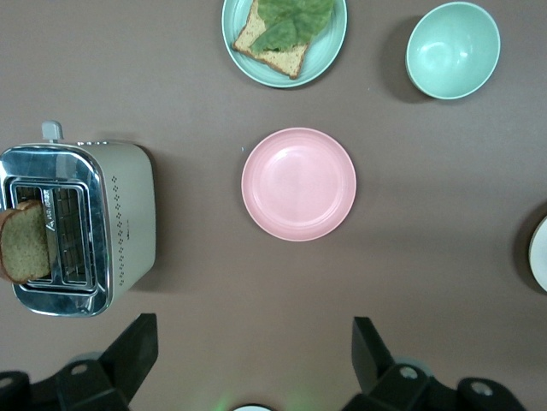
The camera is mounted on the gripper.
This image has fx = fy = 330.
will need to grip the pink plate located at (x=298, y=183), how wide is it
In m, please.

I'd put it at 0.202m.

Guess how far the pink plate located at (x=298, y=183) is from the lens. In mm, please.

598mm, roughly.

